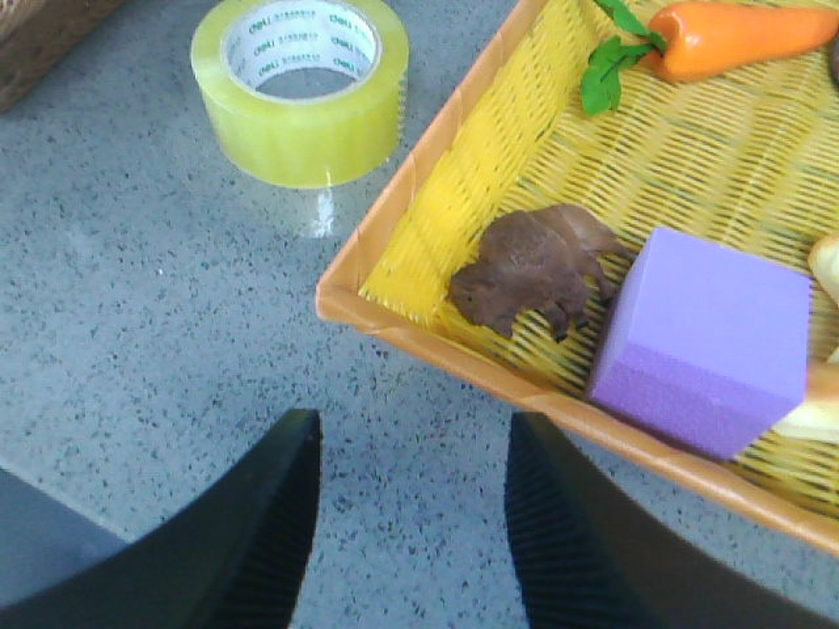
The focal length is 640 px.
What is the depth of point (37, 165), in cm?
34.0
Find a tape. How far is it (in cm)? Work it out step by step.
Location: (321, 140)
Edge pixels: (202, 93), (403, 93)
Apparent size = 403 − 202 = 201 px
True size ≈ 9.7 cm
Distance = focal length × true size / apparent size = 640 × 9.7 / 201 = 30.9 cm
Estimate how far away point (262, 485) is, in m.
0.085
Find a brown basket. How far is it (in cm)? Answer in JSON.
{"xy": [39, 29], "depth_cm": 35.4}
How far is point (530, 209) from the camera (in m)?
0.328
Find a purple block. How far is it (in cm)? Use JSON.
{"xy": [700, 363], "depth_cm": 22.3}
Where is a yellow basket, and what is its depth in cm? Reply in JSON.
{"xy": [726, 160], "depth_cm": 34.7}
